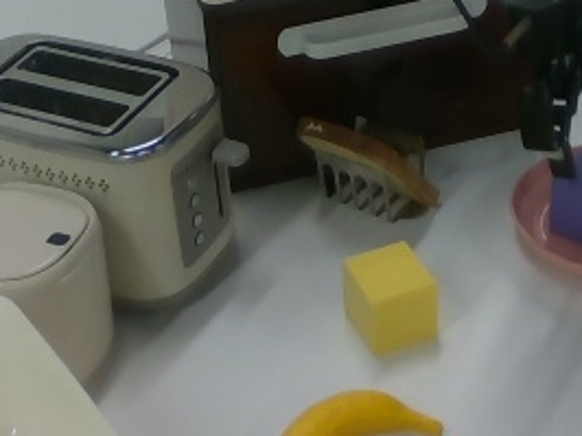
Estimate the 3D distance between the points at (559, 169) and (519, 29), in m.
0.130
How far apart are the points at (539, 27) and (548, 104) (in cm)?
6.3
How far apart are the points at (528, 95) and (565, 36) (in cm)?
5.7
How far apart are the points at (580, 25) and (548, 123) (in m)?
0.085
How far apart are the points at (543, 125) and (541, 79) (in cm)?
3.8
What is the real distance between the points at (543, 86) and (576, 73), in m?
0.043
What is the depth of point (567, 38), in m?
1.087
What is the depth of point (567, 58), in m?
1.117
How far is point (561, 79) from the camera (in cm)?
111.1
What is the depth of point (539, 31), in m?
1.090
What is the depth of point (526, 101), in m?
1.099
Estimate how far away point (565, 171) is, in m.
1.138
